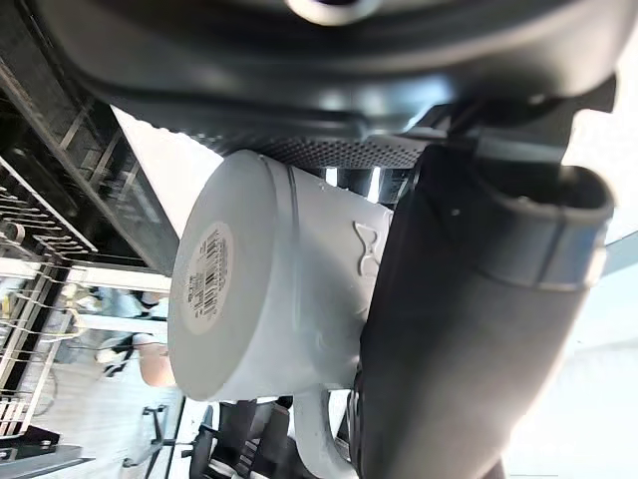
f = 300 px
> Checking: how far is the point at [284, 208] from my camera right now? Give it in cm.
6.6
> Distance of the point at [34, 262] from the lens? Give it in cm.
54.0
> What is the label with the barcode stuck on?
It is on the flat bottom of the pale mug.
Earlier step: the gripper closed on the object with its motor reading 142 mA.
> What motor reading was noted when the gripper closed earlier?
The motor reading was 142 mA.
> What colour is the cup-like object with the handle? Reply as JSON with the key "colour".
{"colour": "light grey"}
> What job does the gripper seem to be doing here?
Handling a mug, perhaps at a dishwasher
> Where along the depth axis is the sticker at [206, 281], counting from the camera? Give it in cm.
8.0
